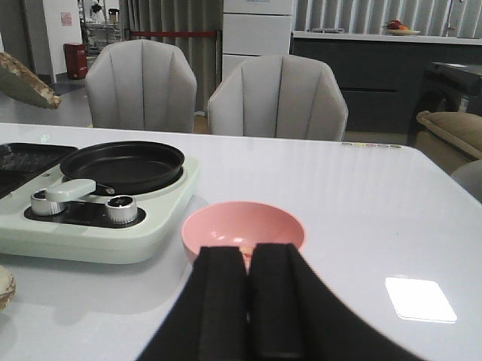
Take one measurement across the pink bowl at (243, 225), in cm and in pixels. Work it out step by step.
Real size: about 12.8 cm
Opposite edges: (181, 230), (304, 236)
Size in pixels = sqrt((304 - 181)^2 + (236 - 230)^2) = 123 px
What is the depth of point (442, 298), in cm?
39.5
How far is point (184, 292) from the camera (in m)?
0.087
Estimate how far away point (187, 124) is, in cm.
172.7
